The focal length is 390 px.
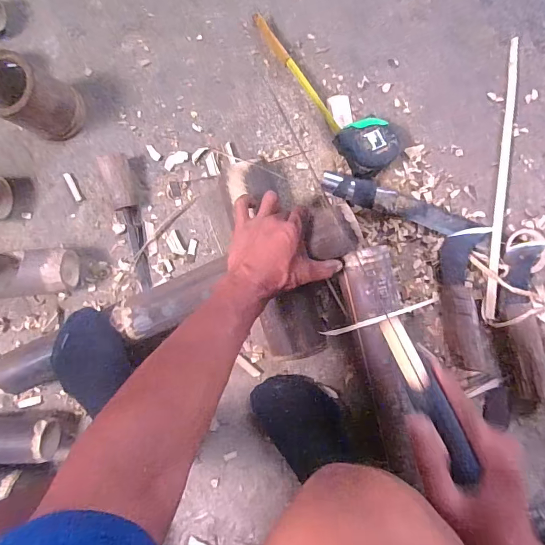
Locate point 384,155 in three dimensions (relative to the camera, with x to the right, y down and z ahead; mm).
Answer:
(159, -166, 551)

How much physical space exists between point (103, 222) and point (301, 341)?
350mm

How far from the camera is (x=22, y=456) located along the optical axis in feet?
1.909

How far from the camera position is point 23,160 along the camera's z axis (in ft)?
1.989

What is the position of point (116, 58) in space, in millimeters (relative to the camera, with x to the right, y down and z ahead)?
(-252, -346, 609)

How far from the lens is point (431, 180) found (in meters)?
0.591

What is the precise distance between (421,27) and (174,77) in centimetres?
39.6

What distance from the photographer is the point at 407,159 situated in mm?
591

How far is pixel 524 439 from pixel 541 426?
0.096 feet

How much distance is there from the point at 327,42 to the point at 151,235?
409 millimetres

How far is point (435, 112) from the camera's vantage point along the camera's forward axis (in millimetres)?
594

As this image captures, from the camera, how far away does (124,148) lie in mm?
603

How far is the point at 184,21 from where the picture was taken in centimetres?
60.2

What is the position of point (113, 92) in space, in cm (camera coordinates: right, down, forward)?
(-25.3, -28.7, 60.6)

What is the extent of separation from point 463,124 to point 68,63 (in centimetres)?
63.0

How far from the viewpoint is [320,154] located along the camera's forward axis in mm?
592

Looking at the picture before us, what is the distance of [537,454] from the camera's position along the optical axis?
56.6cm

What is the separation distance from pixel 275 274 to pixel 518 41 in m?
0.528
